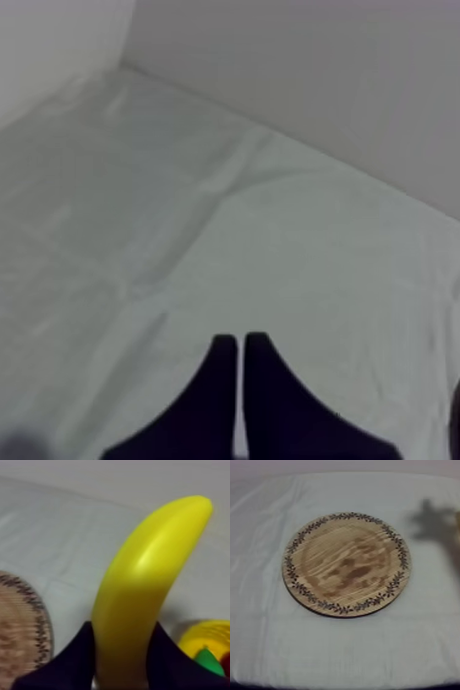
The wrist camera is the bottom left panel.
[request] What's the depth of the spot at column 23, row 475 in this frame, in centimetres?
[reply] 53.5 cm.
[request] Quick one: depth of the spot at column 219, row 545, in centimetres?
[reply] 47.0 cm.
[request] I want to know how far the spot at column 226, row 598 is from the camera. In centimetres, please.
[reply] 42.8 cm.
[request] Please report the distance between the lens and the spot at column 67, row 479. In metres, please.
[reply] 0.505 m.
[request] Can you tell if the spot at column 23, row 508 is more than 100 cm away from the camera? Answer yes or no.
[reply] No.
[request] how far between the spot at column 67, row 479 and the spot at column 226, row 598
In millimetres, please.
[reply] 427 mm.
